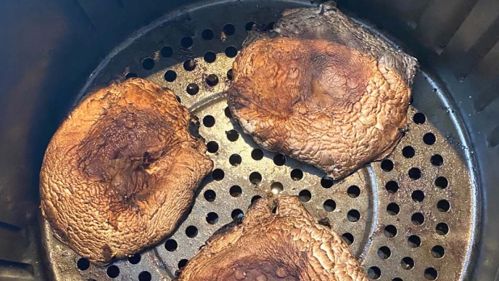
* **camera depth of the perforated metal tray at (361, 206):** 28.8 cm
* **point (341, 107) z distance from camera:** 27.5 cm
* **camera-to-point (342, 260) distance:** 26.4 cm
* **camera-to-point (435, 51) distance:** 28.5 cm
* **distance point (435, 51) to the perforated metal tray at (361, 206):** 7.6 cm
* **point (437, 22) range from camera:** 27.5 cm
